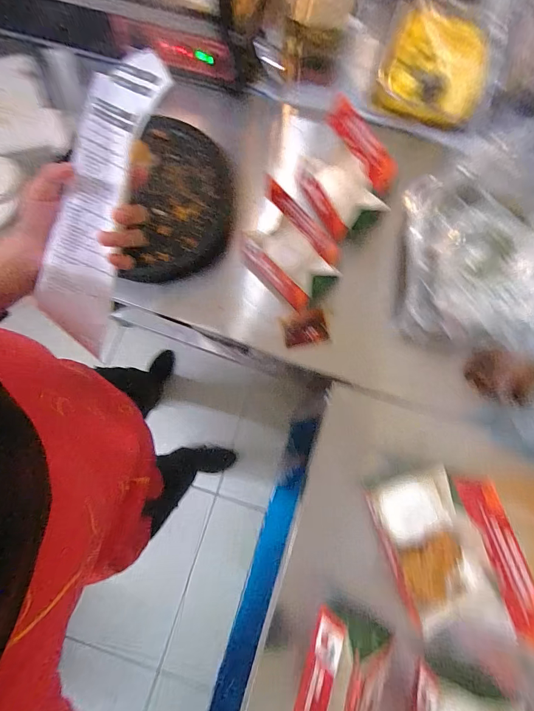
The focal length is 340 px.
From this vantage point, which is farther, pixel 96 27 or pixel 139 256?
pixel 96 27

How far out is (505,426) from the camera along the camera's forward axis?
0.653 metres

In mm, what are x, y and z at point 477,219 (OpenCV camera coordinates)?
(343, -222, 556)

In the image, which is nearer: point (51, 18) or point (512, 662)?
point (512, 662)

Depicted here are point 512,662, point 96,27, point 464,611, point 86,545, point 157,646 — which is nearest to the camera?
point 86,545

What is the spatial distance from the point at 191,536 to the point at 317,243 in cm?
118.7

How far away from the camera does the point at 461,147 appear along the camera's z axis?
0.712m

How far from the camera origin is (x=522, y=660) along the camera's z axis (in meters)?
0.524

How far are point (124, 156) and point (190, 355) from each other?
1.114 meters

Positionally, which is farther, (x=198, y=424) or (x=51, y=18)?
(x=198, y=424)

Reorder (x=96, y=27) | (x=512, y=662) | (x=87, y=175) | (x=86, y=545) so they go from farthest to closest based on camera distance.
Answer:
(x=96, y=27) > (x=512, y=662) > (x=87, y=175) > (x=86, y=545)

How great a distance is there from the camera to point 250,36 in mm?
681

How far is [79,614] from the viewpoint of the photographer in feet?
3.945

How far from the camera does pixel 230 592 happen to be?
1243mm

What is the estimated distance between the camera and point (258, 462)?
1.283 meters

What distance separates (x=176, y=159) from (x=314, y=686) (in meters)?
0.885

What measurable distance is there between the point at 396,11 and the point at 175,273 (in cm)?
75.7

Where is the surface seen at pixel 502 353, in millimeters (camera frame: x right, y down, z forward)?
(380, -3, 552)

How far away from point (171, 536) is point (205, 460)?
0.304m

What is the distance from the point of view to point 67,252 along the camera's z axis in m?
0.325

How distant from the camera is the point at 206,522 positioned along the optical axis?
4.274 ft

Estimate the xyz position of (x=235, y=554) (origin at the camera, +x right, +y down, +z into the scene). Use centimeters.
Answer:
(-11.7, 74.6, 127.8)

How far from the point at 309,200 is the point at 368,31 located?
44.7 cm
